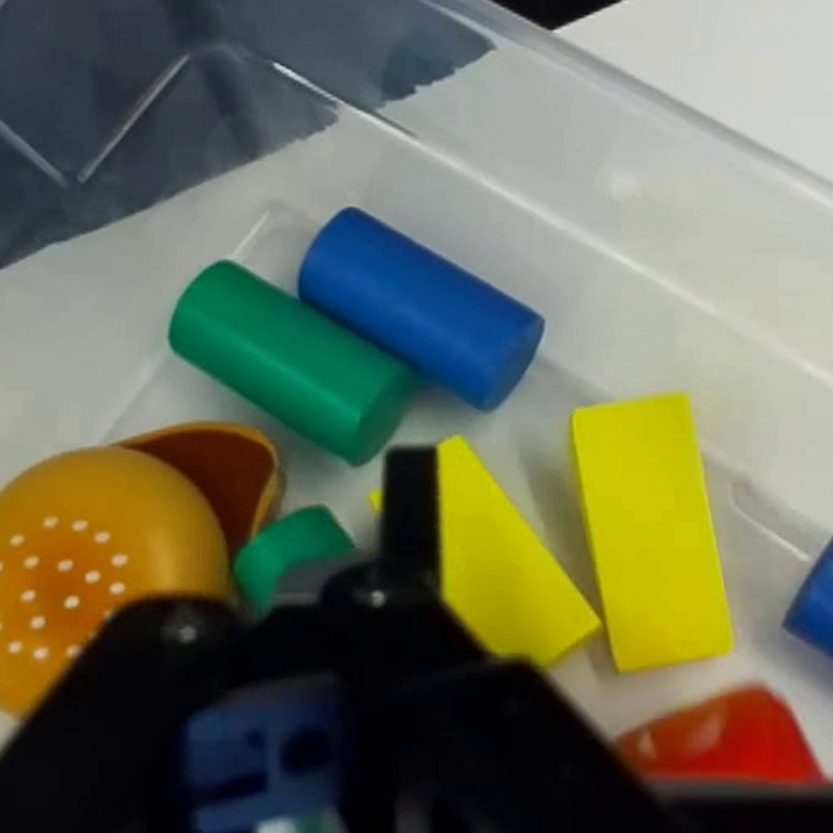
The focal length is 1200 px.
Set the gripper width for the small wooden block at pixel x=634, y=437: how wide is it? Tell me briefly. Approximately 29 mm.
how big is the small wooden block at pixel x=634, y=437 lengthwise
Answer in a sentence. It's 62 mm long.
Camera-to-small wooden block at pixel x=634, y=437 range? Tell me briefly. 291 mm or so.
